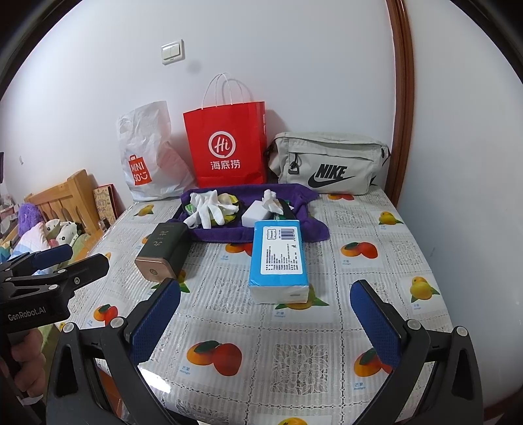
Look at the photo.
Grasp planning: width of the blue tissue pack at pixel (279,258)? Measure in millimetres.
It measures about 88 mm.
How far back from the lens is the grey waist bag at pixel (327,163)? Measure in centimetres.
The depth is 54.2 cm.
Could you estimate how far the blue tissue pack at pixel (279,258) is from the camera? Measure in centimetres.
I'd say 31.9 cm.
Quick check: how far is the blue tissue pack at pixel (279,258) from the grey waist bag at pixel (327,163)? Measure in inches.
Best guess: 13.9 in.
